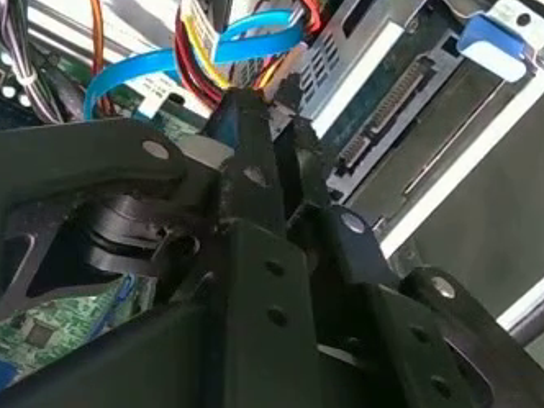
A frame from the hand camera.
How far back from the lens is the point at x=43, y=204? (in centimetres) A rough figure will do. ~9 cm
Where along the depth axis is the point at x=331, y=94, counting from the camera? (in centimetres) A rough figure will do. ~18 cm
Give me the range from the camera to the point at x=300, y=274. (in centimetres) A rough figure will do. ~9 cm
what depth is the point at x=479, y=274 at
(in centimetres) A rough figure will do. ~26 cm
